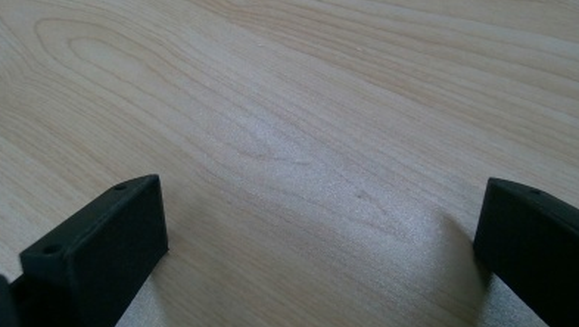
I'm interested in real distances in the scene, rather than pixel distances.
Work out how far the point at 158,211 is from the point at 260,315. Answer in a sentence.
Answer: It's about 0.040 m.
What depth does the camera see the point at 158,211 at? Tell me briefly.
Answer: Approximately 0.079 m.
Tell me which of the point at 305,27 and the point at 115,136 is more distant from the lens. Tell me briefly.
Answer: Farther: the point at 305,27
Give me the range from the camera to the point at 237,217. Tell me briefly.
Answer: Roughly 0.101 m.
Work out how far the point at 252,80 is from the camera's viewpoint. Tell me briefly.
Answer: Somewhere near 0.126 m.
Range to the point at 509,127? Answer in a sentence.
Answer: The camera is 0.115 m from the point at 509,127.
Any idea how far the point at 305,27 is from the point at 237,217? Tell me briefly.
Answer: About 0.088 m apart.
